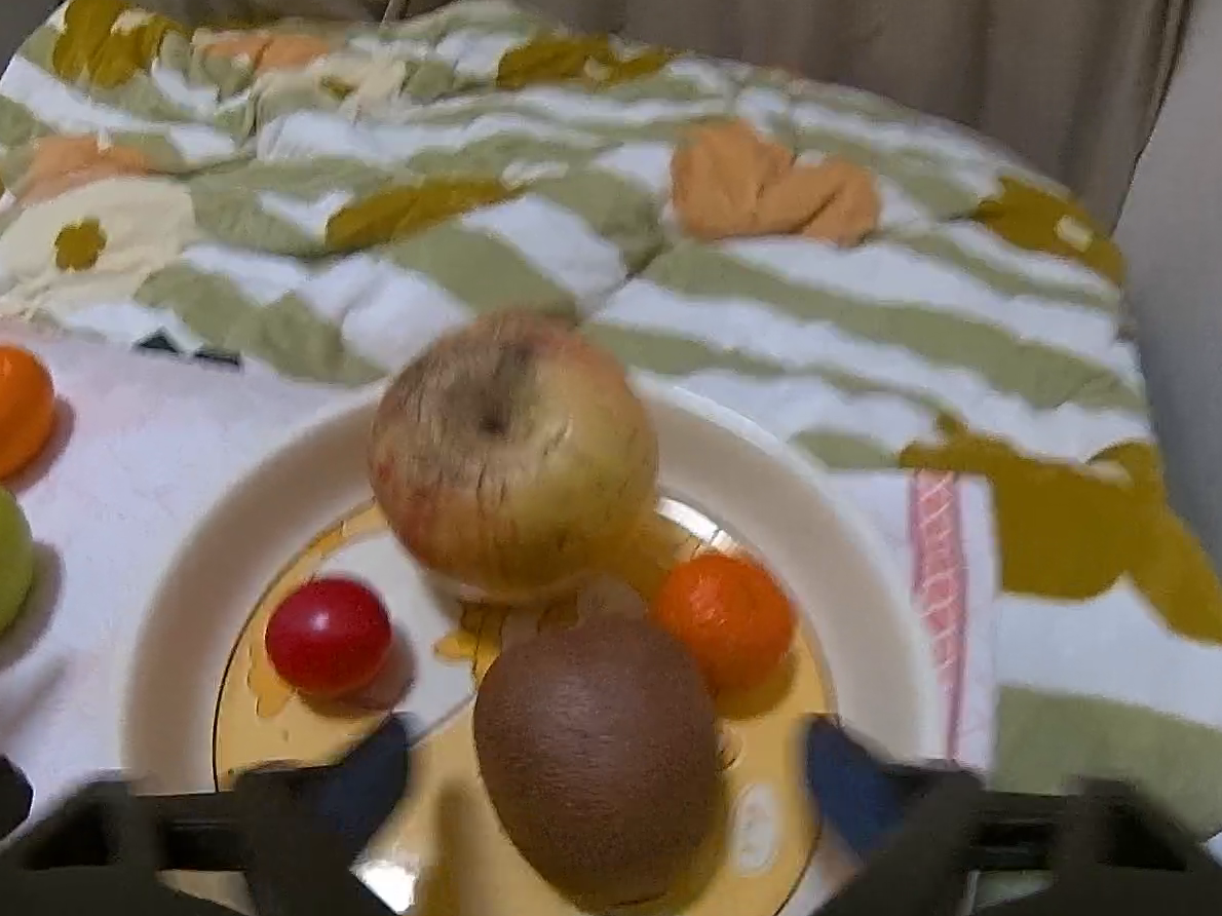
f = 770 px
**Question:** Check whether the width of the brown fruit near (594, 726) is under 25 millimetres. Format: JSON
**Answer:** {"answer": false}

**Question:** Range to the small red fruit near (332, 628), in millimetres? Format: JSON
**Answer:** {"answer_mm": 175}

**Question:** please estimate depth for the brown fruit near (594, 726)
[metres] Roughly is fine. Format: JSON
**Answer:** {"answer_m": 0.14}

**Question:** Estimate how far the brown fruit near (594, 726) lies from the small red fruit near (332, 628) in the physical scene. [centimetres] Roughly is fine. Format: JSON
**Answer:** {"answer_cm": 7}

